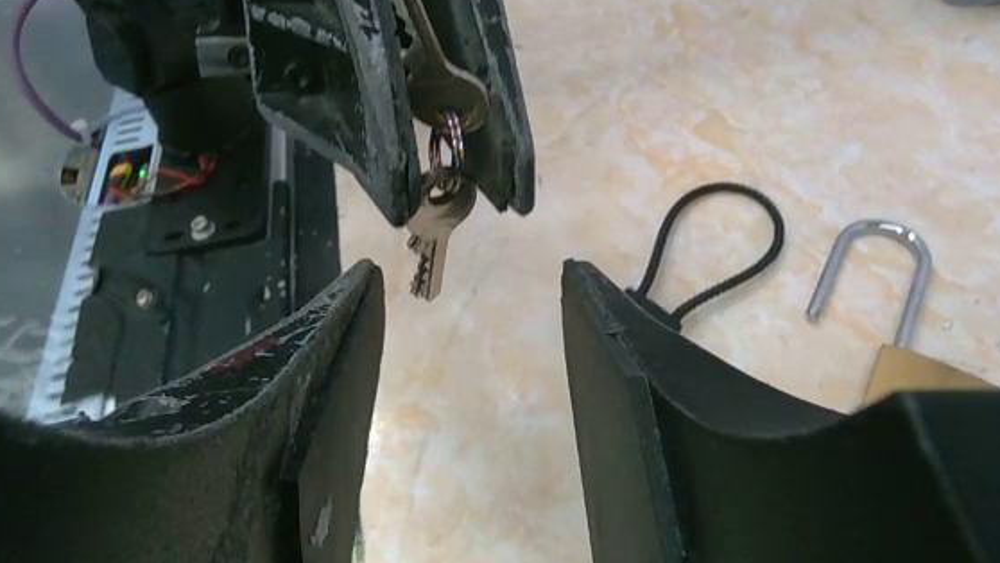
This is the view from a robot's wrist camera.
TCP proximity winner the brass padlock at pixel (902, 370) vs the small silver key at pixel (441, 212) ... small silver key
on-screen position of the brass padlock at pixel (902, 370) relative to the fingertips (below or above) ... below
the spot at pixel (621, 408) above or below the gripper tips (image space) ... below
